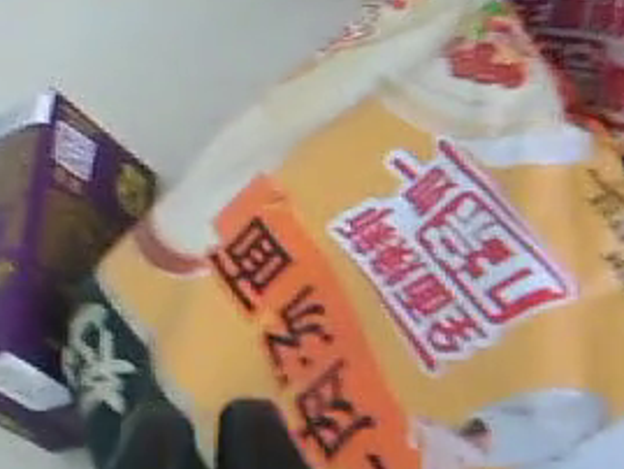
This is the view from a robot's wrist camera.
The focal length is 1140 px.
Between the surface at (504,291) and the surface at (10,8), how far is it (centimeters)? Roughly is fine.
Around 35 centimeters, point to point.
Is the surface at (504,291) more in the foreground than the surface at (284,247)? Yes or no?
yes
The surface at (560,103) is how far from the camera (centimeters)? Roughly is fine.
It's 20 centimeters away.
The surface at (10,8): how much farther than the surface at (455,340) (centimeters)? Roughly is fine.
That's about 29 centimeters.
